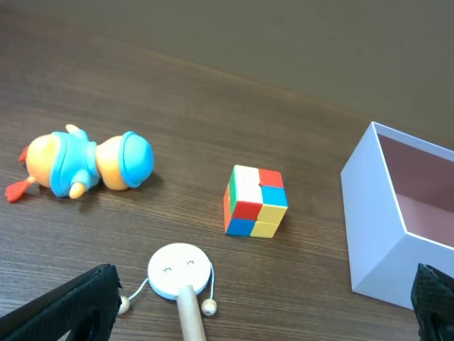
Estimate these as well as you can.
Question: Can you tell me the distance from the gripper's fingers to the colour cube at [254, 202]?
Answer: 18.5 cm

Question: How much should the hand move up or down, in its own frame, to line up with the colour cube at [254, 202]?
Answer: down 7.6 cm

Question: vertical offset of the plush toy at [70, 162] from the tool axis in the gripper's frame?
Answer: down 3.8 cm

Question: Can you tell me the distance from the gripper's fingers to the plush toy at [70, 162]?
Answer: 24.5 cm

